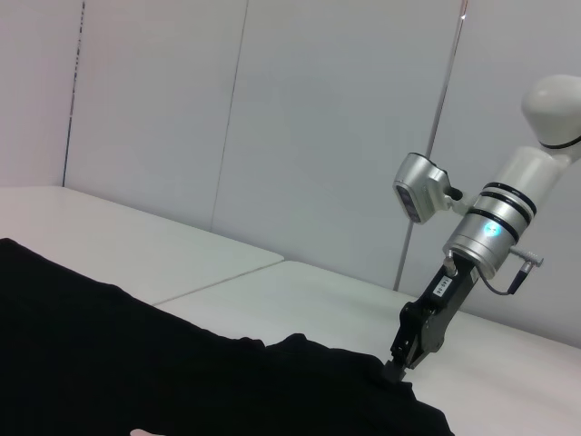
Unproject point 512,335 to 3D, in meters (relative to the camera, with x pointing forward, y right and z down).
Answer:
(0.791, 0.323, 0.162)

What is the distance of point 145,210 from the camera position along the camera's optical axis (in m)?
1.109

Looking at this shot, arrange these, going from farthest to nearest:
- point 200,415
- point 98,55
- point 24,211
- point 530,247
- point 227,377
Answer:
point 98,55, point 24,211, point 530,247, point 227,377, point 200,415

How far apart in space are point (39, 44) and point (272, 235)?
1.859ft

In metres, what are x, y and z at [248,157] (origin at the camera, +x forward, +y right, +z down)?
(0.994, -0.065, -0.116)

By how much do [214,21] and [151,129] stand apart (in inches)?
9.42

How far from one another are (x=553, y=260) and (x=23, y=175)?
37.73 inches

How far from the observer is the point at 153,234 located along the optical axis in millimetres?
952

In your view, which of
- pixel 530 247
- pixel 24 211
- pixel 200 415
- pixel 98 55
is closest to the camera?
pixel 200 415

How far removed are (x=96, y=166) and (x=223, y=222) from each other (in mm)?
318

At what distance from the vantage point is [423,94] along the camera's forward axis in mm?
847

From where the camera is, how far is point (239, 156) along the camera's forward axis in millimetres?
1002

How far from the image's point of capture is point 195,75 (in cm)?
101.9

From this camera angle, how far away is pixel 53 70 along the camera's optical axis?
1.085 m

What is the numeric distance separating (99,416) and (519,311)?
0.637m

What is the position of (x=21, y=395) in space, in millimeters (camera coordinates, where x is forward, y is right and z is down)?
(422, -199, 132)

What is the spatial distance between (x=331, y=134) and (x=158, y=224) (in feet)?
1.194

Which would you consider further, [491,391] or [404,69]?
[404,69]

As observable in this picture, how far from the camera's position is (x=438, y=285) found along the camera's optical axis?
530mm

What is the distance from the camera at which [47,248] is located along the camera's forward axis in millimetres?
775

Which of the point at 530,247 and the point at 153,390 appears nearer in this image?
the point at 153,390

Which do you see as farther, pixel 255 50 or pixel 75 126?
pixel 75 126

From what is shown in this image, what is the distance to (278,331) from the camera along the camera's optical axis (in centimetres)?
64.6
